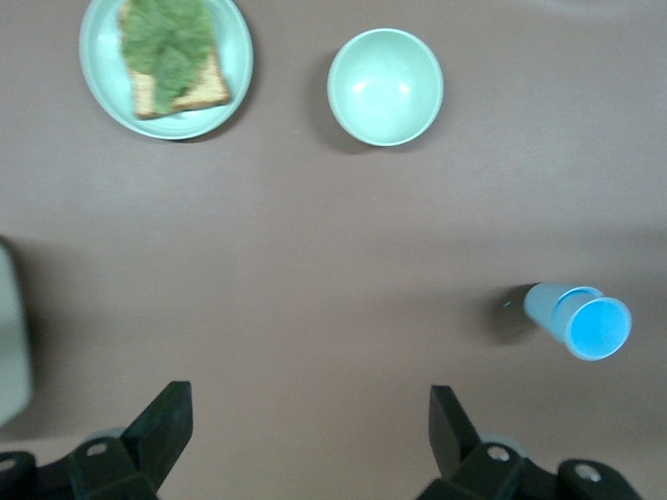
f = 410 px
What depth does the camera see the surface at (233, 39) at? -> approx. 49.8 cm
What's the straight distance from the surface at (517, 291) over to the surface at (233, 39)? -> approx. 51.1 cm
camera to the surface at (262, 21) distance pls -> approx. 51.0 cm
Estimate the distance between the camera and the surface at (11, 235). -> approx. 52.2 cm
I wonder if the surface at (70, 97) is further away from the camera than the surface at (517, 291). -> no
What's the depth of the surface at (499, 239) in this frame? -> approx. 56.9 cm
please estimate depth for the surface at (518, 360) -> approx. 59.5 cm
